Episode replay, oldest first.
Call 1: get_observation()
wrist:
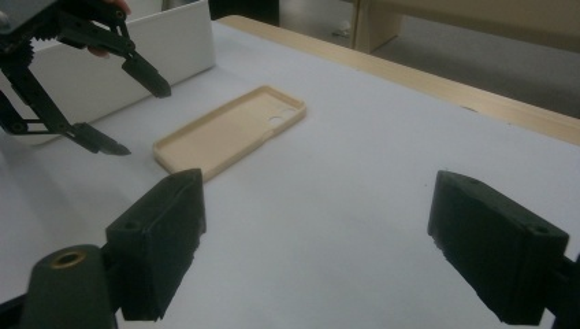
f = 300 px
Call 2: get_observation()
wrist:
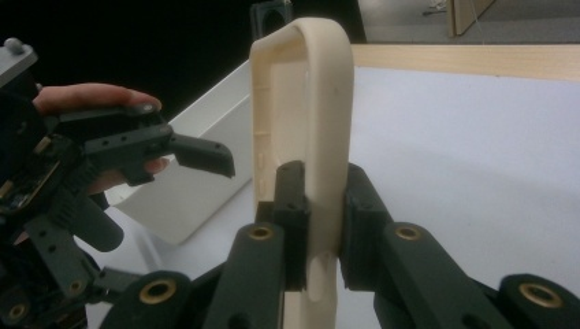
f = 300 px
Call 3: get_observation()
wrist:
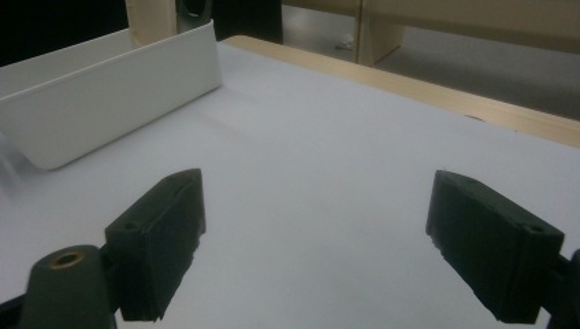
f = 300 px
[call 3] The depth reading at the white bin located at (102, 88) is 33.7 cm.
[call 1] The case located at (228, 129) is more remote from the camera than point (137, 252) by 27.9 cm.
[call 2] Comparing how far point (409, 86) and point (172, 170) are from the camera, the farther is point (409, 86).
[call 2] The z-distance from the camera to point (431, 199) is 26.0 cm.
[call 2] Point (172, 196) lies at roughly 32.5 cm from the camera.
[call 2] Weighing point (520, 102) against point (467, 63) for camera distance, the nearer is point (520, 102).
